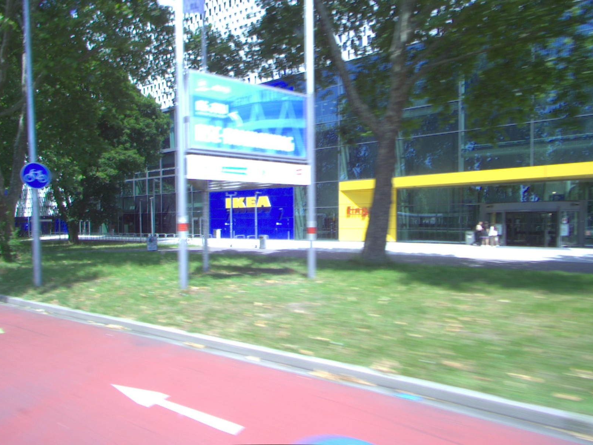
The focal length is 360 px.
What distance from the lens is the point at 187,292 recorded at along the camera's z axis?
696 cm

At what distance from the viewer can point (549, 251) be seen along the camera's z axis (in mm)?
22550

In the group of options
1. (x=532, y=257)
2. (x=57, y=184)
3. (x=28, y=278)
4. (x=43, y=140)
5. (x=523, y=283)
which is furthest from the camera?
(x=57, y=184)

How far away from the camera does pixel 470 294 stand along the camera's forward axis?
281 inches

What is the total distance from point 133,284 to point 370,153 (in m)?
46.7

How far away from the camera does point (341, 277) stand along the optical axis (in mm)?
9109

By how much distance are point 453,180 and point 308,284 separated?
74.0ft

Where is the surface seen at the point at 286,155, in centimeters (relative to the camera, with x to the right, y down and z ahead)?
(-25, -149, 854)

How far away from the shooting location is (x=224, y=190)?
10099 millimetres

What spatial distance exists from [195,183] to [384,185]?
624cm

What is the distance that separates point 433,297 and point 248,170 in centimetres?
446

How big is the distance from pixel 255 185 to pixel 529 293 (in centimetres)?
646

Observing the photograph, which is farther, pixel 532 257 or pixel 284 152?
pixel 532 257

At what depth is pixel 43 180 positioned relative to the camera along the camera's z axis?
27.3 feet

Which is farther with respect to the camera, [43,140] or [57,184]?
[57,184]

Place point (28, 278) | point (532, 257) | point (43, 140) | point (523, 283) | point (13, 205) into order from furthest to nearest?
1. point (532, 257)
2. point (43, 140)
3. point (13, 205)
4. point (28, 278)
5. point (523, 283)

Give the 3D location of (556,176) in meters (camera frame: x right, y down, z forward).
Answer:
(16.17, -2.73, 23.71)

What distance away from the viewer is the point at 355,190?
1267 inches

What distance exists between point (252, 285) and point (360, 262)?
198 inches

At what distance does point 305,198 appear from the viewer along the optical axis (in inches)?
2251

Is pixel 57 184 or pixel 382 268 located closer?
pixel 382 268

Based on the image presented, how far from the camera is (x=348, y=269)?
1095 centimetres

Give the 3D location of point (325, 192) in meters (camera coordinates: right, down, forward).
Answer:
(4.28, -4.28, 54.50)
